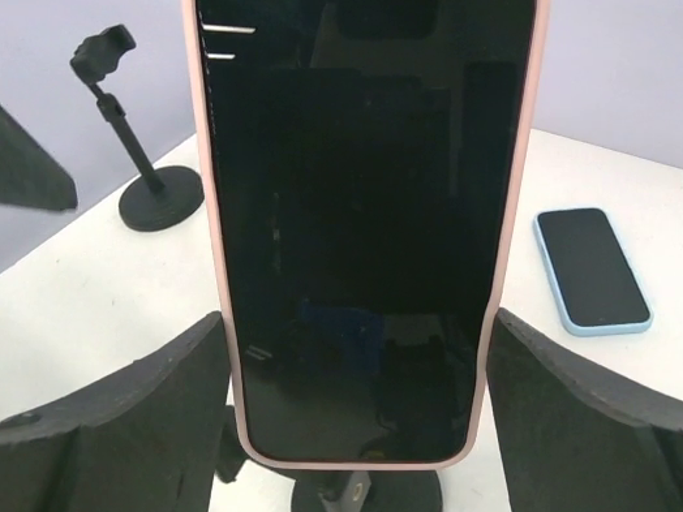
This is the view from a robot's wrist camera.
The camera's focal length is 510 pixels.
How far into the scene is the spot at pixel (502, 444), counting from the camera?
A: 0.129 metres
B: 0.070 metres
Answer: A
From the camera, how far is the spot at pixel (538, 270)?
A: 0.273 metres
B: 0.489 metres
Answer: B
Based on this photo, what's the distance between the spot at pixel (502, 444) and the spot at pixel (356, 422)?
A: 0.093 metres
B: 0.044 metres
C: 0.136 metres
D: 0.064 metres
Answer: B
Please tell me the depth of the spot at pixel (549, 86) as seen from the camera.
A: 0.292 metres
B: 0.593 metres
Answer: B
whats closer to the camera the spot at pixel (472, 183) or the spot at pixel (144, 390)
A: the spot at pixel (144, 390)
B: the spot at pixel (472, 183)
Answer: A
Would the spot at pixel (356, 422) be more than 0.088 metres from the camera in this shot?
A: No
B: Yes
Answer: B
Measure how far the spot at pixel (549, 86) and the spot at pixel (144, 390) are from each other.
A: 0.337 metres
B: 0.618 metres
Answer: B
